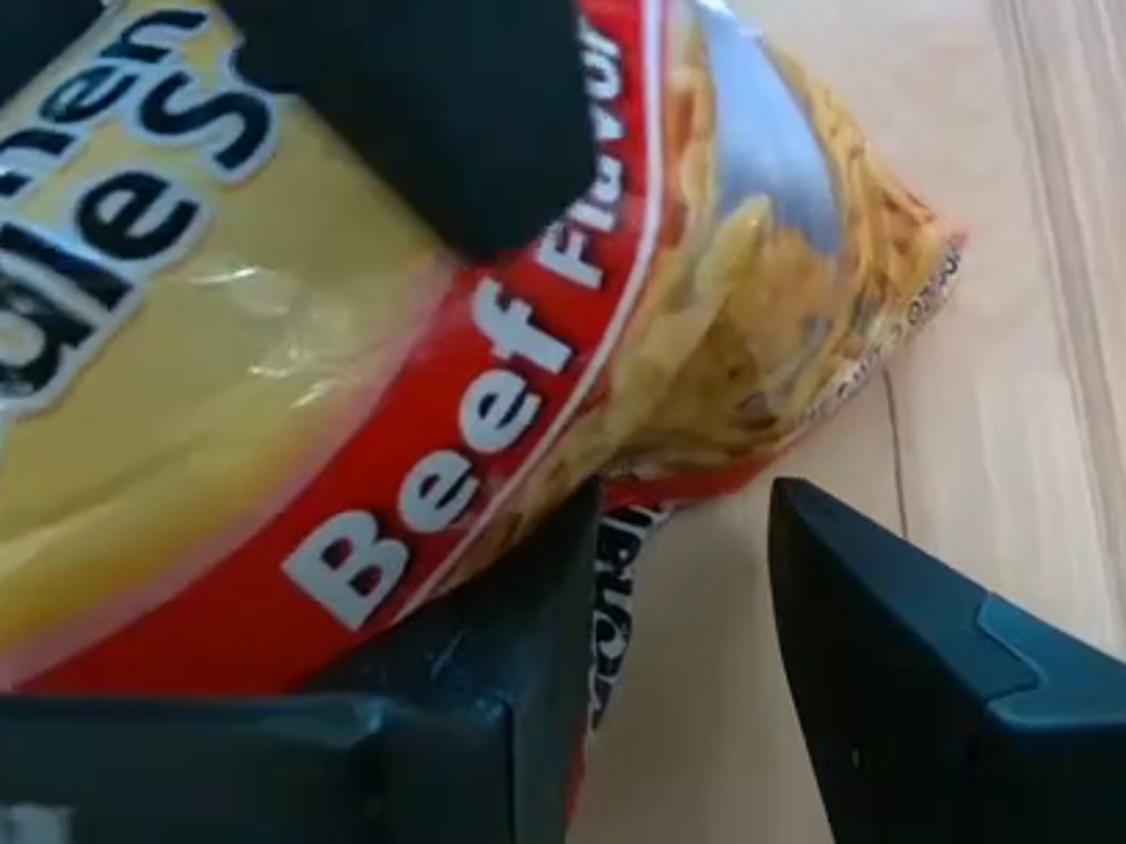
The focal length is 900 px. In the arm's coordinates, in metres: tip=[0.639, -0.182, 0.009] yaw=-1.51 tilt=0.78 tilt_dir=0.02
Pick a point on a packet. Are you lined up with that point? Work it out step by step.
Packet: at (128, 439)
Going straight down, the gripper lands at: (675, 512)
Gap right in the picture ≈ -0.041 m
Gap up in the picture ≈ -0.010 m (measured in the arm's xy plane; from this camera angle, the point appears above the landing spot)
Picture right, in the arm's axes = (cos(yaw), sin(yaw)) = (cos(-1.51), sin(-1.51)) = (0.061, -0.998)
Picture up, in the arm's axes = (-sin(yaw), cos(yaw)) = (0.998, 0.061)
Move = gap right * picture right + gap up * picture up = -0.041 * (0.061, -0.998) + (-0.010) * (0.998, 0.061) = (-0.012, 0.040) m
New position = tip + move = (0.639, -0.182) + (-0.012, 0.040) = (0.627, -0.142) m
Length of the move = sqrt((-0.012)^2 + 0.040^2) = 0.042 m
Lined up (within 0.02 m)? 0.042 >= 0.02, so no
